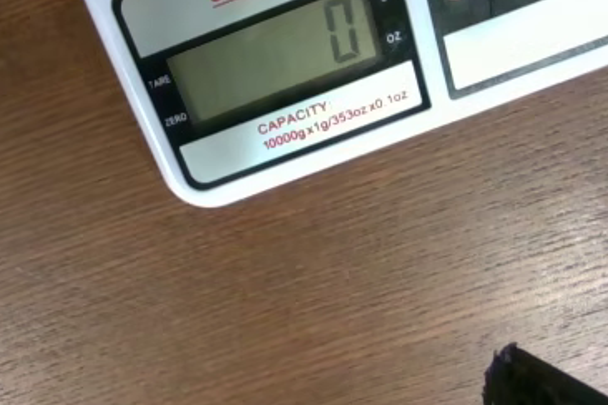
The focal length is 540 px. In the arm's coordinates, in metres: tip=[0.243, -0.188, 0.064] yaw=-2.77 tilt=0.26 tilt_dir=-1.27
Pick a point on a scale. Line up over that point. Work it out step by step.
Scale: at (329, 15)
Spot straight below the gripper: (236, 243)
Gap right in the image ~ 0.023 m
Gap up in the image ~ 0.066 m
Image right, in the arm's axes = (cos(yaw), sin(yaw)) = (cos(-2.77), sin(-2.77)) = (-0.932, -0.363)
Image up, in the arm's axes = (-sin(yaw), cos(yaw)) = (0.363, -0.932)
Move = gap right * image right + gap up * image up = 0.023 * (-0.932, -0.363) + 0.066 * (0.363, -0.932) = (0.003, -0.070) m
Goal = tip + move = (0.243, -0.188) + (0.003, -0.070) = (0.246, -0.258) m
Length of the move = sqrt(0.003**2 + (-0.070)**2) = 0.070 m
Lined up before the move (within 0.02 m)? 0.070 >= 0.02, so no
